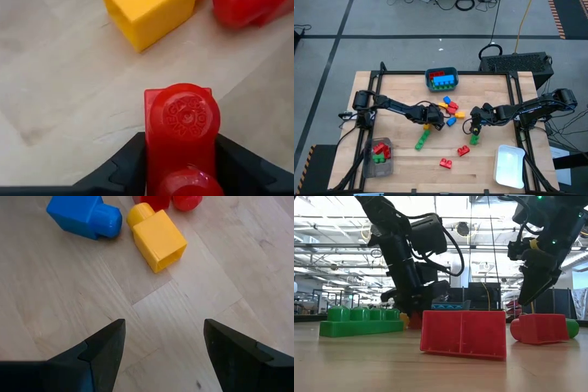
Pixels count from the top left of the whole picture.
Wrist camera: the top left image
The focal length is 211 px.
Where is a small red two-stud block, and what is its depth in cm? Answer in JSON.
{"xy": [183, 142], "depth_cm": 7.6}
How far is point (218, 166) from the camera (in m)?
0.088
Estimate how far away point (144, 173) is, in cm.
8.7
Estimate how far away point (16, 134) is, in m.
0.111
